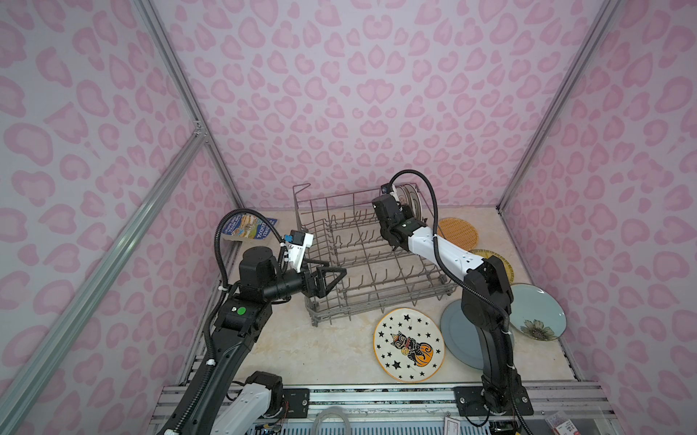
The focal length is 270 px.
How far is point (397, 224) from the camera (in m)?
0.72
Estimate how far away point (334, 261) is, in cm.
99.8
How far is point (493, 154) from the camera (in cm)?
106.0
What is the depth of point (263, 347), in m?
0.85
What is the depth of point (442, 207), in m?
1.24
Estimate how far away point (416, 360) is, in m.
0.81
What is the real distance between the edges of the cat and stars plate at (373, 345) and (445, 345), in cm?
22.2
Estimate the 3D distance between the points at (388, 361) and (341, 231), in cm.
51.8
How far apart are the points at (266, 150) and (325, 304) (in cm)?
61.9
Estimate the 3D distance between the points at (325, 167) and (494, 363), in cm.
86.4
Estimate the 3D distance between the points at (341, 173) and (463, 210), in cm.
57.2
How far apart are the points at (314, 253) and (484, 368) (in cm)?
65.0
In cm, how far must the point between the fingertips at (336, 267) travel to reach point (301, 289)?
10.6
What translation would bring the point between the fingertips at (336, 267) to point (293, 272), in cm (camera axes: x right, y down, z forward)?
-9.0, 0.2, -7.0
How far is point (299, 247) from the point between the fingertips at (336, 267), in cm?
11.5
